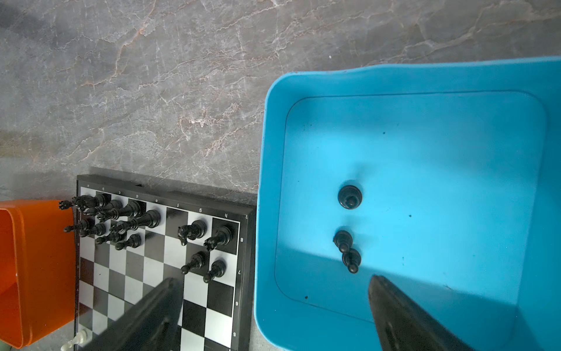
Operator: If I crop the image to keep only what lies left of the gripper, will the black pawn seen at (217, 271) still be in the crop?
Robot: yes
Operator: Is 'go left' good advice for getting the gripper to the black pawn, judging by the camera view?
Robot: yes
Operator: Which way, left or right, should you tell someone standing in front of the camera and facing it to turn so the checkered board seen at (117, 277) is straight ahead?
Robot: right
